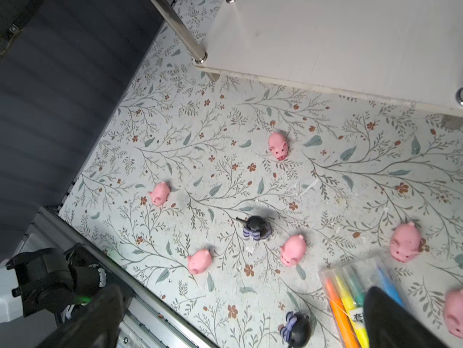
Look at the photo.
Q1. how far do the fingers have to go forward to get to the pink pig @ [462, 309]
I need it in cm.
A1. About 11.1 centimeters

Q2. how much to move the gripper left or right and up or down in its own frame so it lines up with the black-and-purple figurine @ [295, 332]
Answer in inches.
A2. Right: 2.7 inches, down: 9.0 inches

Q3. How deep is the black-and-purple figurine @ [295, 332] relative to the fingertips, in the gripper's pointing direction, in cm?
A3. About 11.8 centimeters

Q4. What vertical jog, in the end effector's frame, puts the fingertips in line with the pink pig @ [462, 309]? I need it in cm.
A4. Down: 17.9 centimeters

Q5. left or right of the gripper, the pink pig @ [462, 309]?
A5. Right

